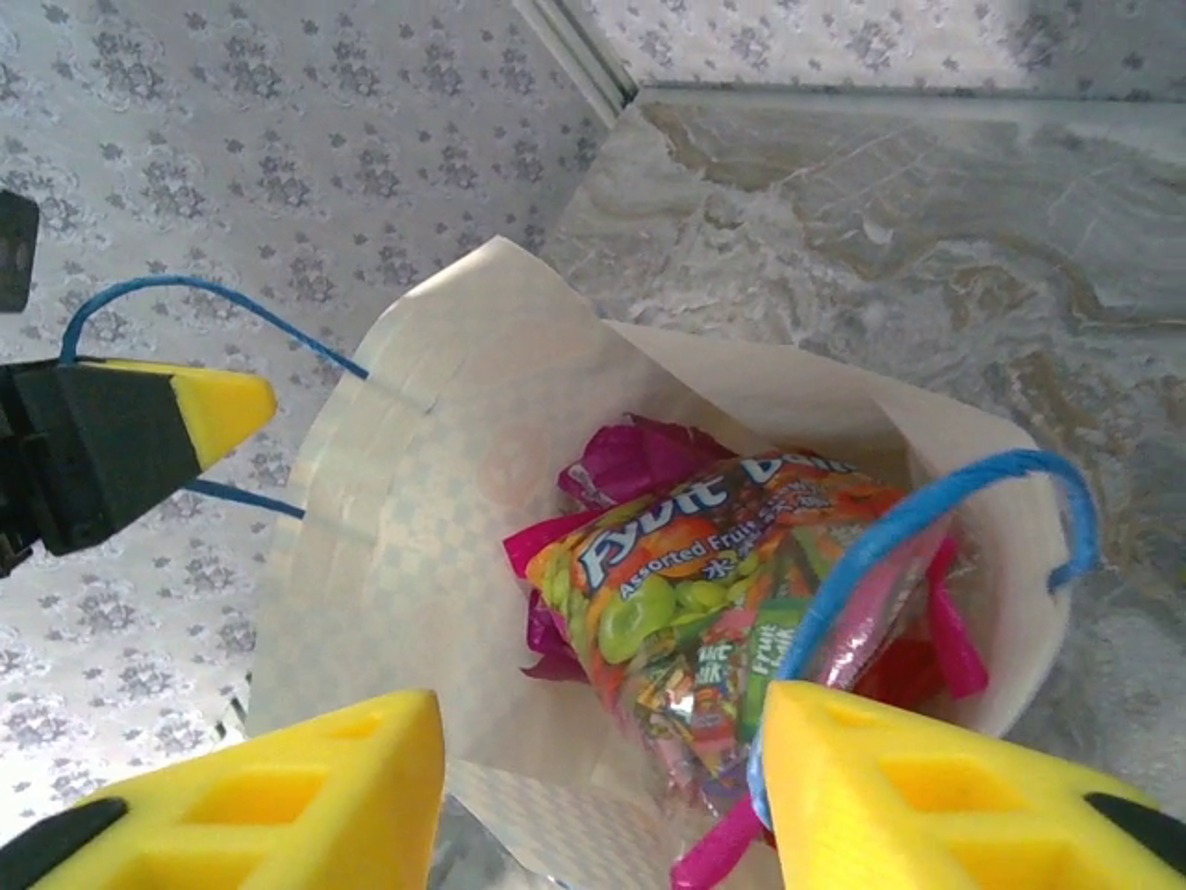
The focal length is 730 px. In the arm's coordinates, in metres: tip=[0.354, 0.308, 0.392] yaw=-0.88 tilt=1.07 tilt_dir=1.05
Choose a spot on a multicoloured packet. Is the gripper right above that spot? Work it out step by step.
Multicoloured packet: pixel (705, 557)
Where the gripper would land: (1003, 819)
Offset right in the picture ≈ -0.071 m
Offset up in the picture ≈ 0.101 m
Picture right, in the arm's axes = (cos(yaw), sin(yaw)) = (cos(-0.88), sin(-0.88)) = (0.637, -0.771)
Picture up, in the arm's axes = (-sin(yaw), cos(yaw)) = (0.771, 0.637)
Move = offset right × picture right + offset up × picture up = -0.071 × (0.637, -0.771) + 0.101 × (0.771, 0.637) = (0.033, 0.119) m
Goal = tip + move = (0.354, 0.308) + (0.033, 0.119) = (0.387, 0.427) m
Length of the move = √(0.033² + 0.119²) = 0.123 m
Lined up (within 0.02 m)? 0.123 ≥ 0.02, so no
